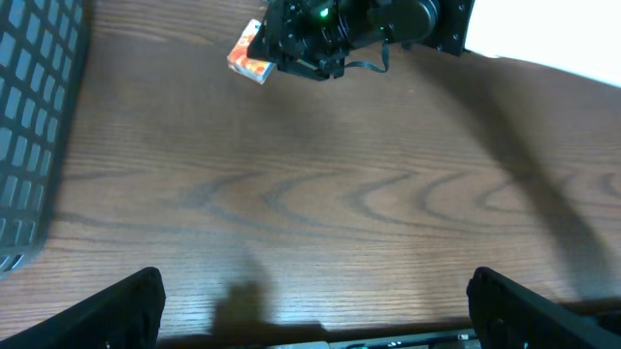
<question>What's the depth of the spot at pixel (530, 256) in this frame?</question>
<answer>About 460mm</answer>
<question>How much farther away does the spot at pixel (597, 227) sit than the spot at pixel (298, 160)?</question>
<answer>About 67mm</answer>
<question>What's the depth to the spot at pixel (331, 301)?</question>
<answer>About 396mm</answer>
<question>Report the point-to-point distance between the spot at pixel (455, 317) and the spot at pixel (331, 301).</question>
<answer>About 174mm</answer>
<question>Give me the depth of the spot at pixel (348, 254).</question>
<answer>About 412mm</answer>
<question>the depth at the spot at pixel (243, 276)?</question>
<answer>About 383mm</answer>
<question>How far back from the lens is the spot at pixel (455, 317)?</question>
<answer>About 421mm</answer>
